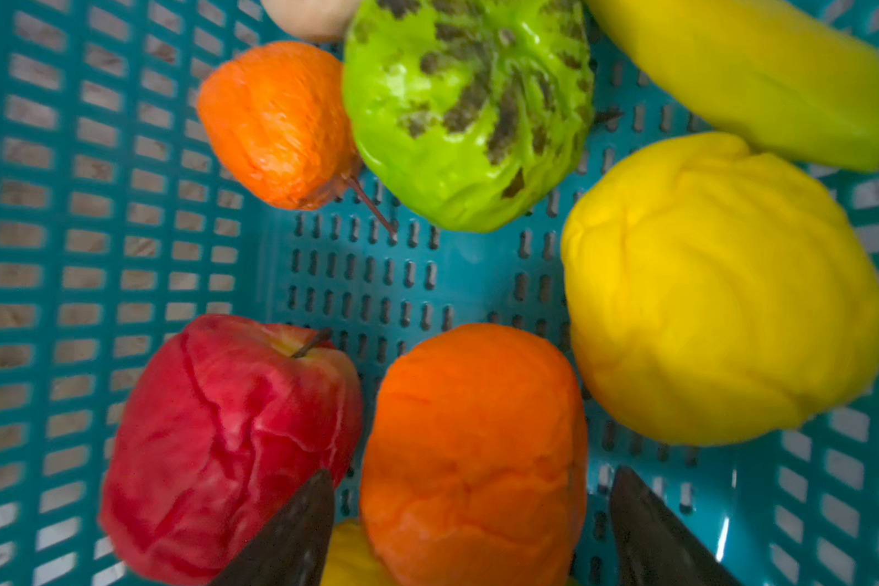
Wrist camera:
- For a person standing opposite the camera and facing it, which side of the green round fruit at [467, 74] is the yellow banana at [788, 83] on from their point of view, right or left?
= left
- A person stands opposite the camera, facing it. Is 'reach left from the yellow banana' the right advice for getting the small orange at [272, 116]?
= no
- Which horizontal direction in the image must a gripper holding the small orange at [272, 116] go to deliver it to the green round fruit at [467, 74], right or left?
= right
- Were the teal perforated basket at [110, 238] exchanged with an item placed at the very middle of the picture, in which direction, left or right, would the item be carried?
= left
